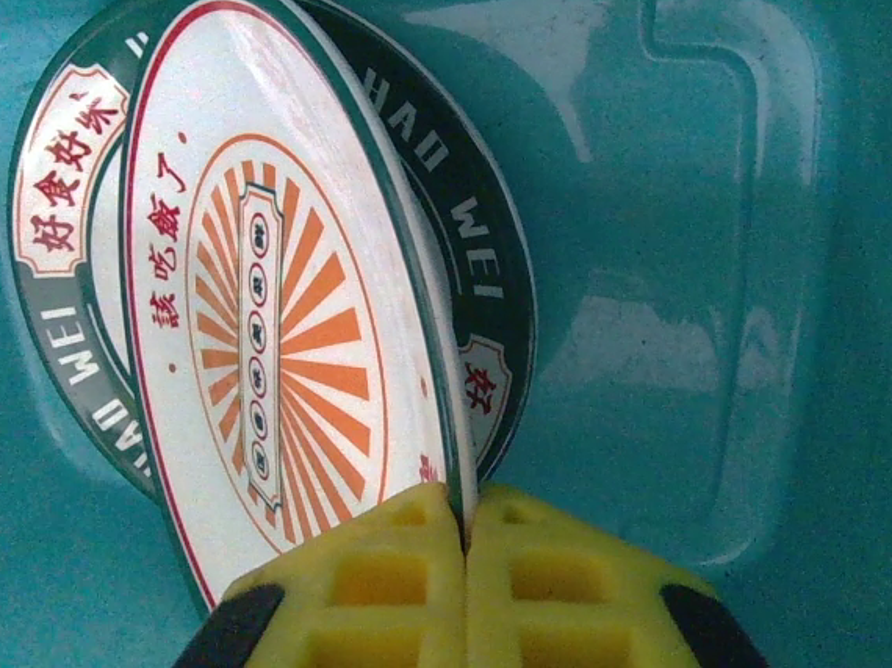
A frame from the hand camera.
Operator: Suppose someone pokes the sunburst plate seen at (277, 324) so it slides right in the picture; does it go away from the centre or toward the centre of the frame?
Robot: toward the centre
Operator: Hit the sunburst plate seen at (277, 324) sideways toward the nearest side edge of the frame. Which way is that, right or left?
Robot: left
